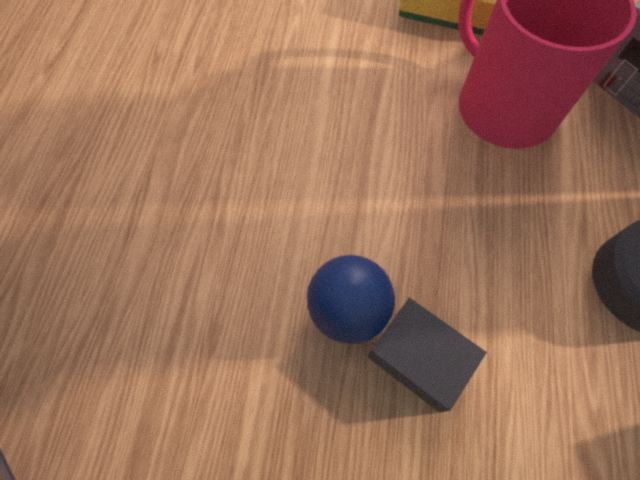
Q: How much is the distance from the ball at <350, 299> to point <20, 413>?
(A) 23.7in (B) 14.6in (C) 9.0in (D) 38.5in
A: (C) 9.0in
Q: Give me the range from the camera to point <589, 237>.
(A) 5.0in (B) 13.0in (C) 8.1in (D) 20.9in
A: (B) 13.0in
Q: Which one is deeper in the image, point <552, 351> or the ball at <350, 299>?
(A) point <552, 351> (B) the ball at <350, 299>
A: (A) point <552, 351>
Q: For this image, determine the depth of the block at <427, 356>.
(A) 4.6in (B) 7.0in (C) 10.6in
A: (C) 10.6in
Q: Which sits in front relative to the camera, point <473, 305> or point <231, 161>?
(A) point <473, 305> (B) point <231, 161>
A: (A) point <473, 305>
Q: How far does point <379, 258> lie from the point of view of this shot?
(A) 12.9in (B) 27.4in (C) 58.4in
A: (A) 12.9in
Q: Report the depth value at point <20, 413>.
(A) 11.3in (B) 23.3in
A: (A) 11.3in
